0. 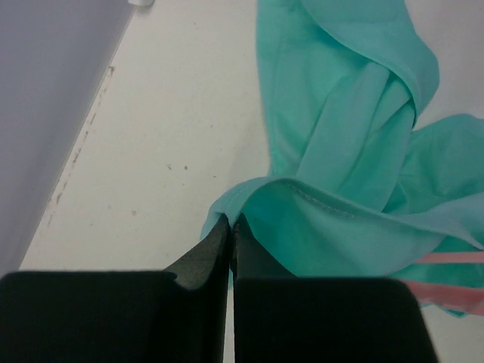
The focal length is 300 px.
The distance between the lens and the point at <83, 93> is 497 millimeters.
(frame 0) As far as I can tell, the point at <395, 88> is 317 millimeters from the camera.
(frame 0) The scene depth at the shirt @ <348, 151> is 322 millimeters.
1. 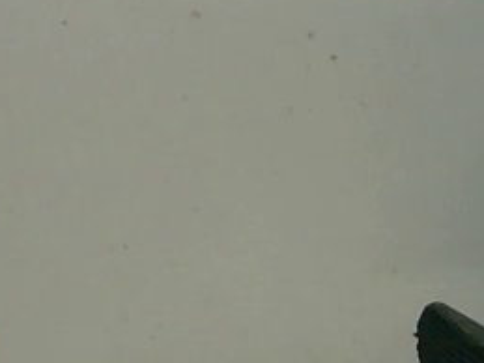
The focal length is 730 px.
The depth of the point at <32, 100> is 473 millimeters.
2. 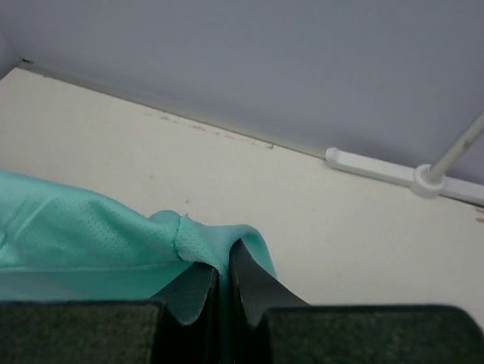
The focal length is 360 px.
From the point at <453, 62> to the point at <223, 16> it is 348 millimeters.
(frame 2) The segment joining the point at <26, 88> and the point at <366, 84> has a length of 737 millimeters.
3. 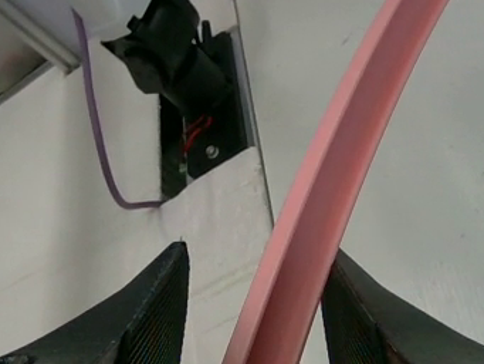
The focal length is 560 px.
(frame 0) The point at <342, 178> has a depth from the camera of 323 millimeters.
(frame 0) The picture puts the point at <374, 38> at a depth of 340 millimeters.
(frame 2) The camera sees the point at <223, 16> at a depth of 583 millimeters.
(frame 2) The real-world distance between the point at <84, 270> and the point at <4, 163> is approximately 655 millimeters.
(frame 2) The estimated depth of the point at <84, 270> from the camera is 169 millimeters.
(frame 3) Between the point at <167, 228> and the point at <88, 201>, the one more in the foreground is the point at <167, 228>.
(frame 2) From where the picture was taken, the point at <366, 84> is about 582 millimeters away.
